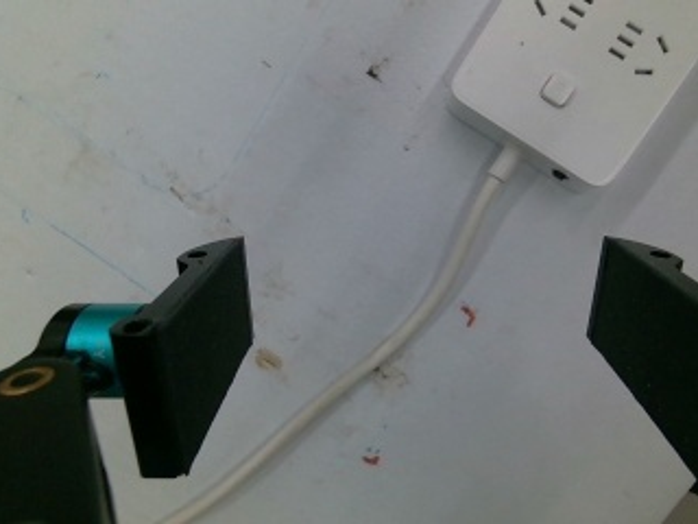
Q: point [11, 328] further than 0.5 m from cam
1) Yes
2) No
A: 2
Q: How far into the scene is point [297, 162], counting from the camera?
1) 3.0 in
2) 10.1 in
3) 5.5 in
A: 2
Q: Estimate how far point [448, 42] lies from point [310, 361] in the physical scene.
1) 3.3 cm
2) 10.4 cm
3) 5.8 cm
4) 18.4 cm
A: 4
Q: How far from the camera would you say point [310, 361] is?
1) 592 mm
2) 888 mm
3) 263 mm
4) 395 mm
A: 3
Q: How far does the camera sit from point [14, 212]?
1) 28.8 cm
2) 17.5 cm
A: 1
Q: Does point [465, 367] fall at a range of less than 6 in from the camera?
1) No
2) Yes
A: 1
